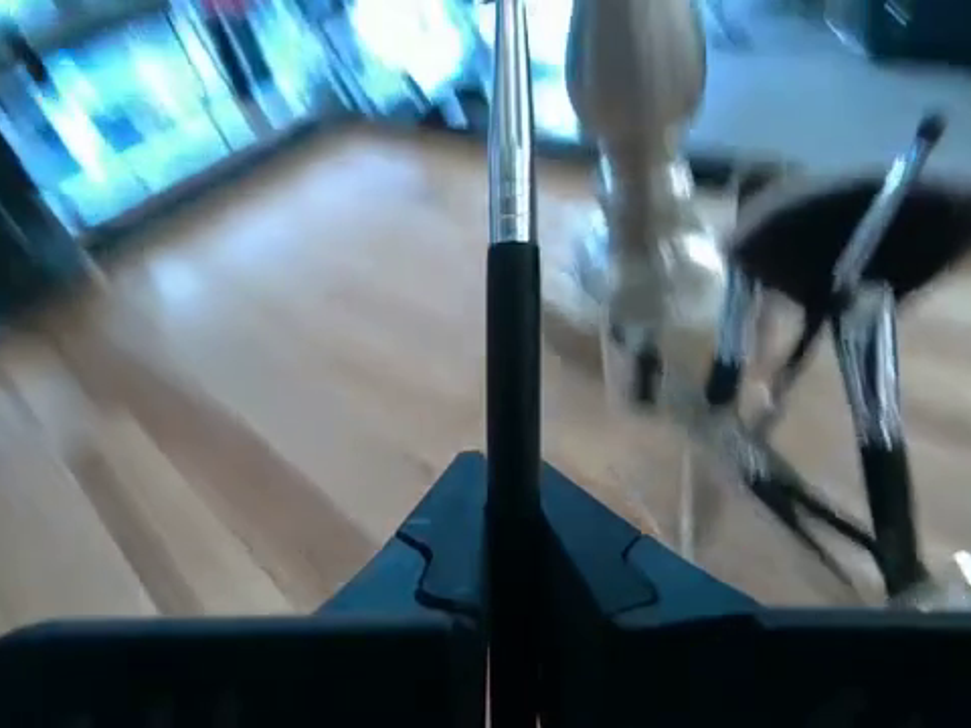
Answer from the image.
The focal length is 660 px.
Give an estimate of the overall length of the silver ferrule located at (864,324).
=> 1.8 inches
